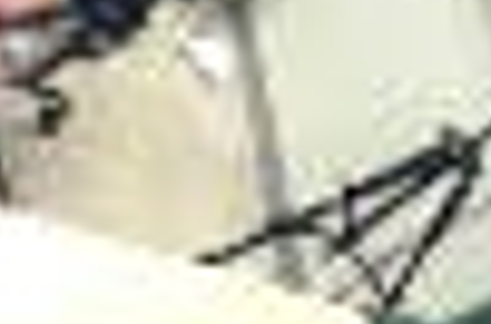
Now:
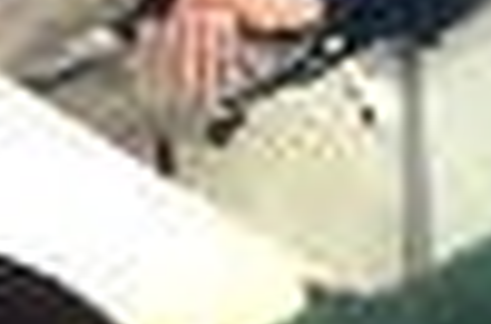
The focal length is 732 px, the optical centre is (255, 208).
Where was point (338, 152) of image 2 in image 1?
[180, 113]
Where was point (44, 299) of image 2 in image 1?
out of view
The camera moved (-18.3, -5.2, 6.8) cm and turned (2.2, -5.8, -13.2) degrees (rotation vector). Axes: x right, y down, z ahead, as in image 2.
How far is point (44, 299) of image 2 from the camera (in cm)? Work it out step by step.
In image 1: out of view, so can't triangulate
Depth ~ 12.1 cm
